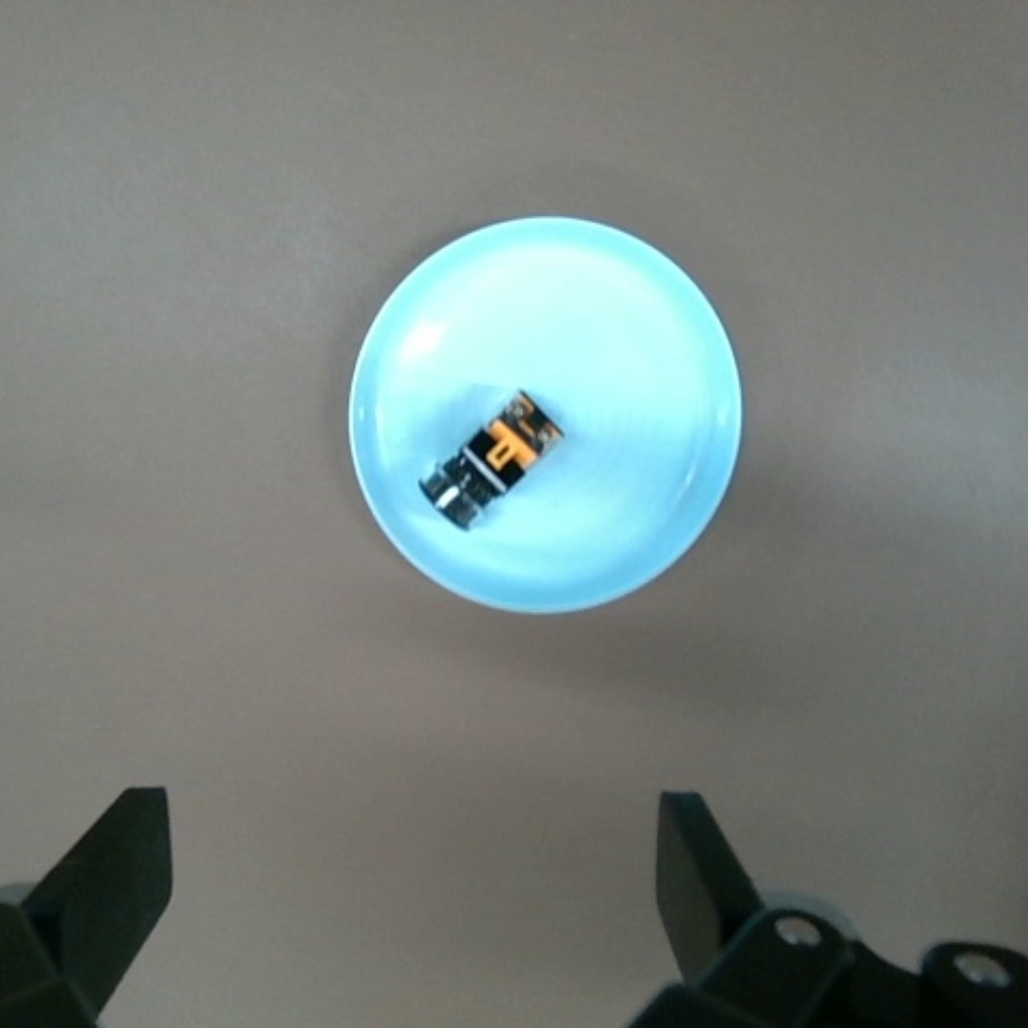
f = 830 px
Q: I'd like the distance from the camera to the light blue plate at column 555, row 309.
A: 39.8 centimetres
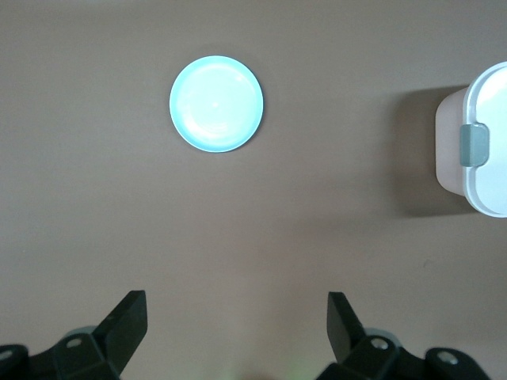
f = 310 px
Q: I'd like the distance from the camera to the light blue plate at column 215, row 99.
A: 61.7 centimetres
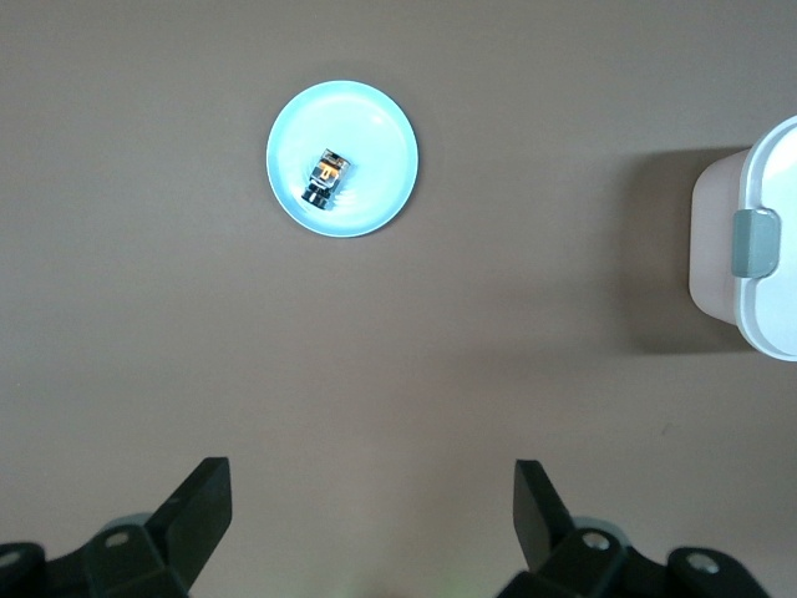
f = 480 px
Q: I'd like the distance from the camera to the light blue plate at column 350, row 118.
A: 59.4 centimetres
